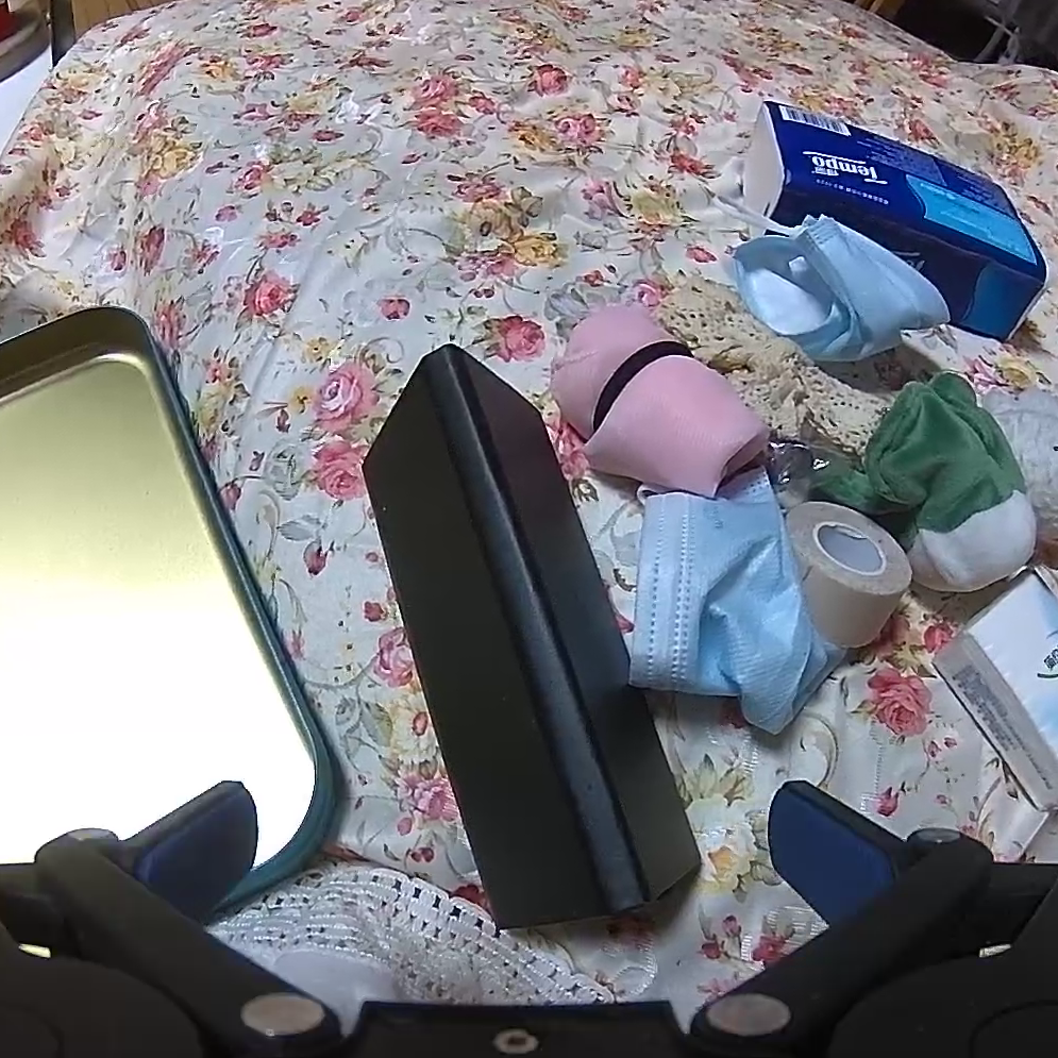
Q: If this photo were flipped vertically, which side would the blue tissue box at pixel 905,203 be on, right or left?
A: right
Q: I want a half-size crop that excludes the green plush at pixel 945,468. Which half do I discard, right or left?
A: right
Q: After rotating the picture a whole turn, is the white plush at pixel 1043,456 on the right or left of the tape roll?
A: right
